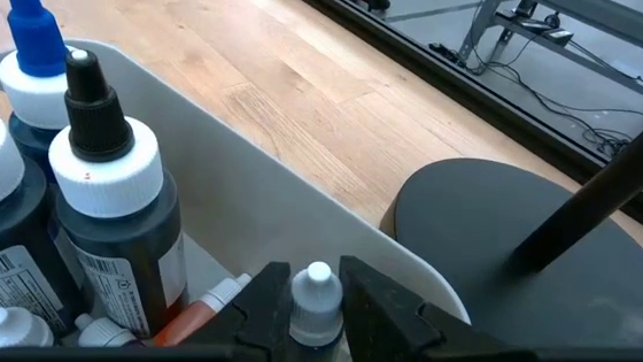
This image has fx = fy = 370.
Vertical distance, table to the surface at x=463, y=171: 27 mm.
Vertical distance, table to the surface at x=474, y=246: 27 mm.
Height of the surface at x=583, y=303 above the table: 28 mm.
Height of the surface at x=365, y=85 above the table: 0 mm.
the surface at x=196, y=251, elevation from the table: 0 mm.
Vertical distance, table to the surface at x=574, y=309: 28 mm.
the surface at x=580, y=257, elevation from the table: 28 mm.
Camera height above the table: 171 mm.
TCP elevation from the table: 79 mm.
